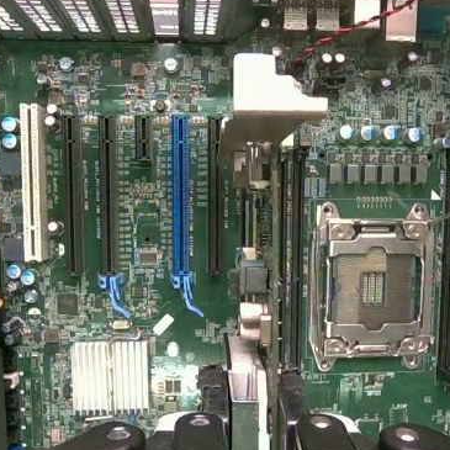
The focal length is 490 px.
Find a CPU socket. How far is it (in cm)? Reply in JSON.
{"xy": [371, 282], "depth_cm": 29.0}
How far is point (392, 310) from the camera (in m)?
0.292
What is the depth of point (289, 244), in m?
0.285
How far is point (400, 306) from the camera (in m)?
0.292
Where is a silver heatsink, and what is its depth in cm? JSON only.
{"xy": [110, 376], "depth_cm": 28.1}
